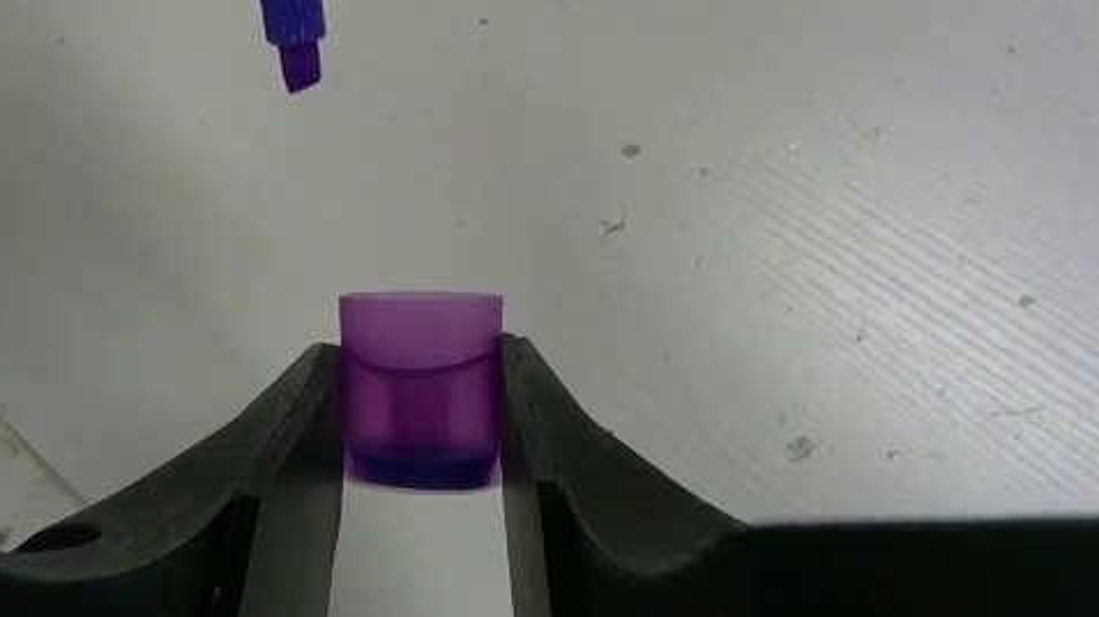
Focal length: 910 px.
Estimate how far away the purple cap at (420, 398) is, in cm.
13.9
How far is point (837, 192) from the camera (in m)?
0.293
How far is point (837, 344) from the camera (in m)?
0.283
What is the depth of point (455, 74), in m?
0.321
